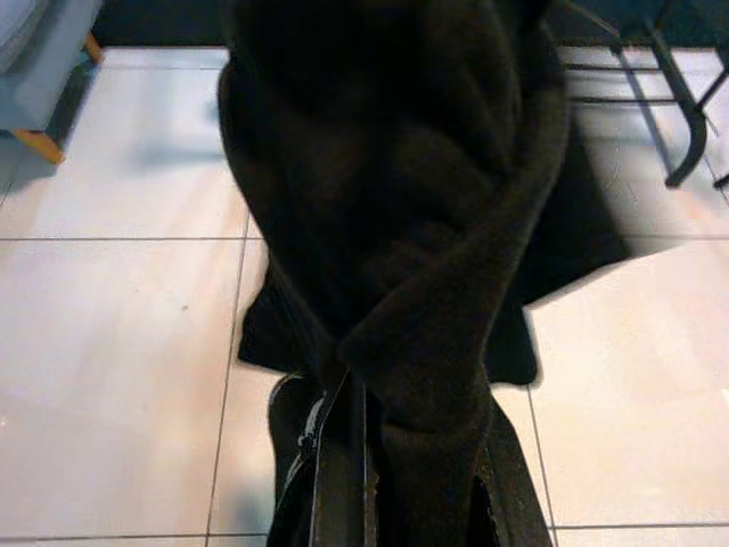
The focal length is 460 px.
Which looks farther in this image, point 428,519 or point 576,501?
point 576,501

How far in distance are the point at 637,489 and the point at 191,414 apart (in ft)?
2.422

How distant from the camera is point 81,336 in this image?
0.846m

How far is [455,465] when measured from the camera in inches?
2.50

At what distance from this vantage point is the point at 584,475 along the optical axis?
2.447 ft

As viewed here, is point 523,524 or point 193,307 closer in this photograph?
point 523,524

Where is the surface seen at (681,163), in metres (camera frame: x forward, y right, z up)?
(1.091, 0.750, 0.244)

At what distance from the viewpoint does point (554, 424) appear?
30.88 inches

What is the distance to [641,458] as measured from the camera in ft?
2.499

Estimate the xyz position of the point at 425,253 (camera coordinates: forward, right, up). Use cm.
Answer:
(7.0, 0.9, 0.2)

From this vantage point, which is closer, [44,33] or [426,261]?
[426,261]

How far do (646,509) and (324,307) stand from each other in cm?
87.2

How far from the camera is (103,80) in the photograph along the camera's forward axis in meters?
1.188

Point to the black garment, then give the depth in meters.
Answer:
(388, 228), 0.073 meters

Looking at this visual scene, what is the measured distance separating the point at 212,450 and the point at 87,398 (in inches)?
9.59

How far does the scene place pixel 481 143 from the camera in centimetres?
7.2

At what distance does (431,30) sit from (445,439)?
5.8 cm

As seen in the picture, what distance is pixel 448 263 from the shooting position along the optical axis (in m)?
0.066
